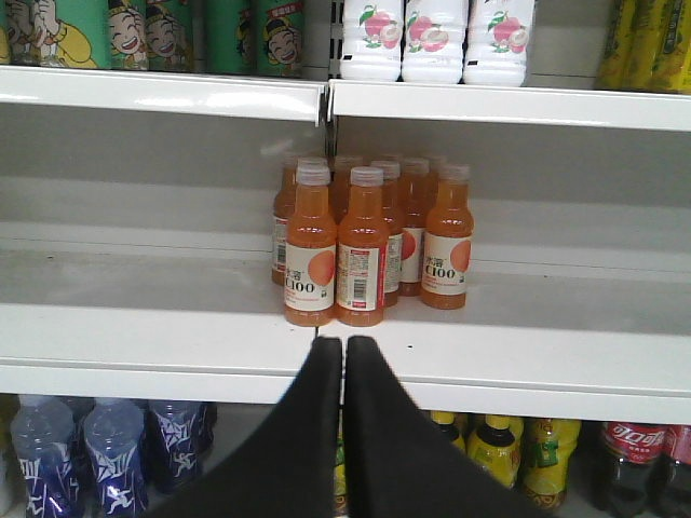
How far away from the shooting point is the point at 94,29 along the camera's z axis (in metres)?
0.51

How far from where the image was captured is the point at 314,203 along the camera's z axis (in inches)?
24.96

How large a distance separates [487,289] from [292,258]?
1.083 feet

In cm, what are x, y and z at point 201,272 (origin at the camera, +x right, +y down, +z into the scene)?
(-21.6, 4.6, 82.2)

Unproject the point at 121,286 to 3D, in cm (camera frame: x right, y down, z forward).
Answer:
(-31.1, 6.2, 75.9)

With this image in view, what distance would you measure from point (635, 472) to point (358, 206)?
54.0cm

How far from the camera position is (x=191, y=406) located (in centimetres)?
75.7

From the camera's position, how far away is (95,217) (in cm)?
87.1

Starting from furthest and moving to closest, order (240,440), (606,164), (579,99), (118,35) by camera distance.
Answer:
(240,440) > (606,164) > (118,35) > (579,99)

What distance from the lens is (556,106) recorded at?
46.7 cm

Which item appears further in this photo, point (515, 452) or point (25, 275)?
point (25, 275)

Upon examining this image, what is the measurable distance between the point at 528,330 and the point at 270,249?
0.42 m

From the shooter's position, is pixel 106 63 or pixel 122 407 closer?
pixel 106 63

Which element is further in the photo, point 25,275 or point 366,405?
point 25,275

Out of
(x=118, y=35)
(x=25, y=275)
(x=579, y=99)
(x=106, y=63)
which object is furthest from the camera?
(x=25, y=275)

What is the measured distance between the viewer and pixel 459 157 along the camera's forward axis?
33.19 inches

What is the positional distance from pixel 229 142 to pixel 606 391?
61.4 cm

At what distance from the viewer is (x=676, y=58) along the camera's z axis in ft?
2.00

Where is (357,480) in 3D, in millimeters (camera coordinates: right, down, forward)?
(2, 36, 82)

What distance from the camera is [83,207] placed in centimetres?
86.7

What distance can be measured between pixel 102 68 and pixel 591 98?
45.1 centimetres

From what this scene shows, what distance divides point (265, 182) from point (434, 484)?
81.3 cm

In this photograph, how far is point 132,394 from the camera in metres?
0.56
